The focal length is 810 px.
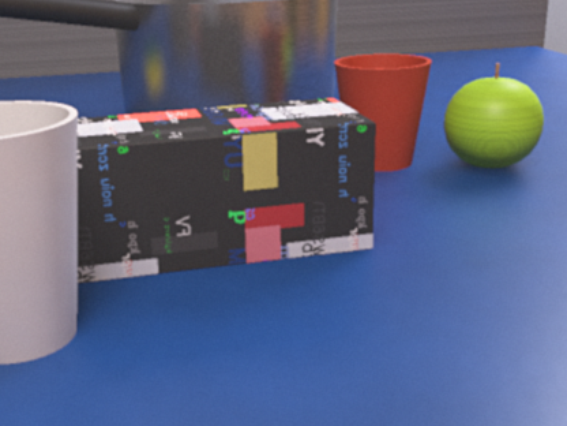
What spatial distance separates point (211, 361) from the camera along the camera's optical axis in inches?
13.32

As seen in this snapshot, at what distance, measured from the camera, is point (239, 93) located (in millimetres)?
659

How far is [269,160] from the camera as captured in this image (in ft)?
1.385

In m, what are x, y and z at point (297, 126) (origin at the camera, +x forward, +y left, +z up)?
(0.427, -0.007, 0.045)

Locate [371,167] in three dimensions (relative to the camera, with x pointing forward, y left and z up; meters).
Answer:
(0.439, -0.047, 0.024)

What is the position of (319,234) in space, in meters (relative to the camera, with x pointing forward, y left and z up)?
(0.443, -0.020, -0.012)

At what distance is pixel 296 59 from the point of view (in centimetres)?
67.1

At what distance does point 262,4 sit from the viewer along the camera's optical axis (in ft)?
2.100

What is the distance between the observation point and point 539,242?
46.1 centimetres

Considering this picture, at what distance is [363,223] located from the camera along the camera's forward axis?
44.8 centimetres

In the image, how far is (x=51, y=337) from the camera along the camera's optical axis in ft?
1.125

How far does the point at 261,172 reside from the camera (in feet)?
1.388
